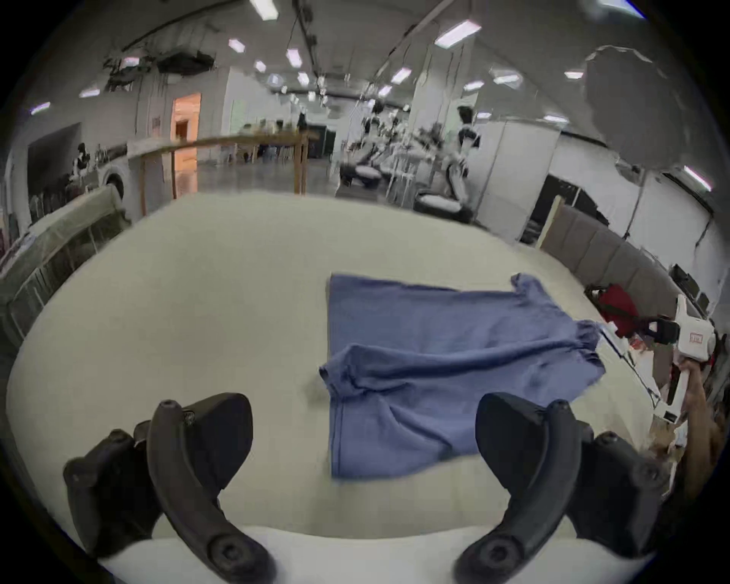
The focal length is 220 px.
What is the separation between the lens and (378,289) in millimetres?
373

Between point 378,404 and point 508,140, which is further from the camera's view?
point 508,140

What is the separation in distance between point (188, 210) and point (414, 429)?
0.904 meters

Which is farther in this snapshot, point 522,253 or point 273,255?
point 522,253

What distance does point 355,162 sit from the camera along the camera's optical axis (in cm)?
320.1

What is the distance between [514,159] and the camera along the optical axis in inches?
84.24

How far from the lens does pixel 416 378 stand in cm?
24.1

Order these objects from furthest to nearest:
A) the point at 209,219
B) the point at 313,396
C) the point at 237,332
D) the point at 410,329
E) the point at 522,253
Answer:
the point at 522,253
the point at 209,219
the point at 410,329
the point at 237,332
the point at 313,396

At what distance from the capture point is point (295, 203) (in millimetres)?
726

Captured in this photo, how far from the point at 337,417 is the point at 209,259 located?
38.8 cm

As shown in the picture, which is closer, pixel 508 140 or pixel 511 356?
pixel 511 356

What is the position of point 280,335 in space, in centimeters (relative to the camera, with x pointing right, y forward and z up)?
(-11.0, 26.1, -5.6)

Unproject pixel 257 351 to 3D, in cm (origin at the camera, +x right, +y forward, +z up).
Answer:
(-13.1, 23.5, -7.1)

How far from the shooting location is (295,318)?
291 mm

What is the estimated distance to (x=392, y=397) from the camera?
0.218 meters

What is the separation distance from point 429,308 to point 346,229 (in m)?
0.355

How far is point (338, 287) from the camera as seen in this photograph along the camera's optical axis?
1.177 ft

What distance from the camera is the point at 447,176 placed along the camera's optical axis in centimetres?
222.0

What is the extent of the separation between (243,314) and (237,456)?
0.806ft

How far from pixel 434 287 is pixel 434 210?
2.160 meters

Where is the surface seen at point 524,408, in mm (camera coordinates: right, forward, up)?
(62, 61, -45)

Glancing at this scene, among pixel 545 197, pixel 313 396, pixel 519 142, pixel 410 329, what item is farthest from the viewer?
pixel 545 197

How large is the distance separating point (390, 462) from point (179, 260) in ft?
1.668
